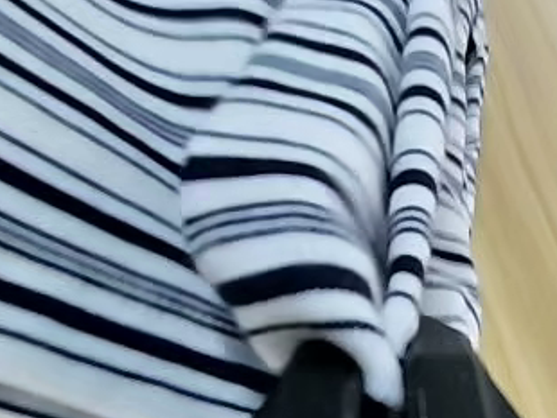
Q1. Camera distance of pixel [123, 203]? (in centimeters)
A1. around 11.7cm

Q2. So how far away from us is pixel [380, 341] in this picture? (in centimeters)
A2. around 7.2cm

Q3. Which object, pixel [507, 95] or pixel [42, 88], has more distance to the camera?
A3. pixel [507, 95]

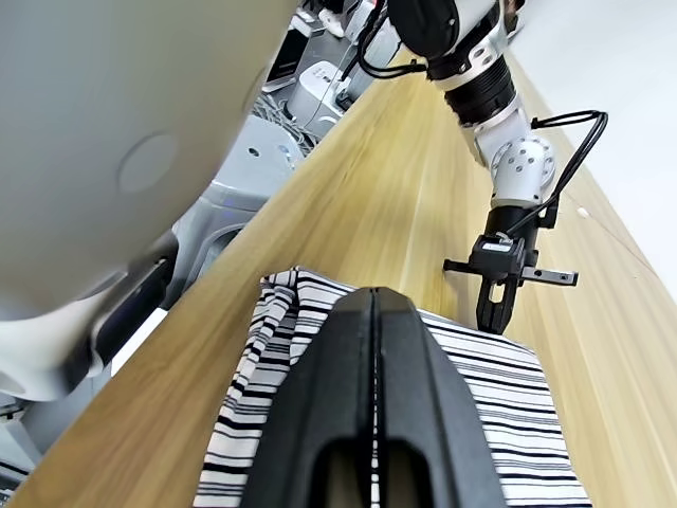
Q4. Camera distance of pixel [417, 255]? (in centimeters)
A4. around 36.9cm

Q5. So how far away from us is pixel [11, 148] in this picture? (in centimeters)
A5. around 7.4cm

Q6. Which object, pixel [92, 457] or pixel [278, 255], has more distance to the camera?
A6. pixel [278, 255]

